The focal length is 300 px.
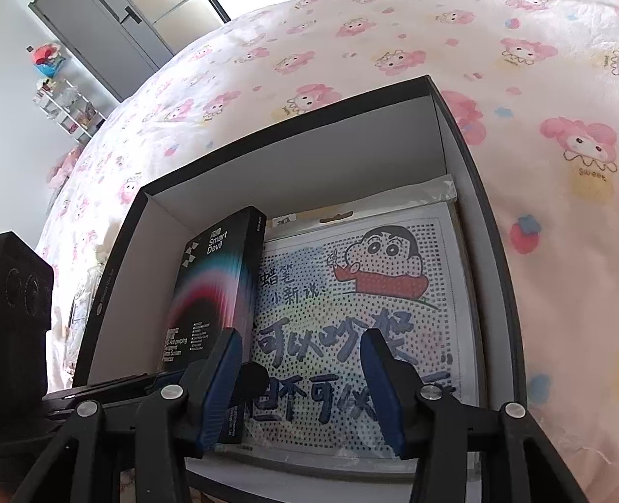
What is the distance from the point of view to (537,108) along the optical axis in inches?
8.51

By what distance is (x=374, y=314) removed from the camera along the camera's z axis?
178 millimetres

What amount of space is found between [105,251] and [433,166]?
1.666 ft

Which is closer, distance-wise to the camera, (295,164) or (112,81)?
(295,164)

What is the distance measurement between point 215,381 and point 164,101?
2.848 ft

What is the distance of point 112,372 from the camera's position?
8.68 inches

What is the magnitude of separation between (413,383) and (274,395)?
0.416 feet

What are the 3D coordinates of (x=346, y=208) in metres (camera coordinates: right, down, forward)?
(0.031, -0.036, 0.246)

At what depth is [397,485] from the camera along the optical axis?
121mm

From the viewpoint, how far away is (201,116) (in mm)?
516

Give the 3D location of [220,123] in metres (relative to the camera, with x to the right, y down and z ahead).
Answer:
(-0.151, -0.220, 0.466)

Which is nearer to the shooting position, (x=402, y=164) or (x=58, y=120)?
(x=402, y=164)

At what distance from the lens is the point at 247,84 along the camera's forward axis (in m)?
0.506

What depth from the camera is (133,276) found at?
0.266 metres

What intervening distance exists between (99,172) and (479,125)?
0.890 meters

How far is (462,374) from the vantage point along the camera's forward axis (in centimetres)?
13.8

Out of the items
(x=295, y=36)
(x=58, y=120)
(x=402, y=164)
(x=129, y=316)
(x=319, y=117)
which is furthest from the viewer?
(x=58, y=120)

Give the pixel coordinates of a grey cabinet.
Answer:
(109, 23)
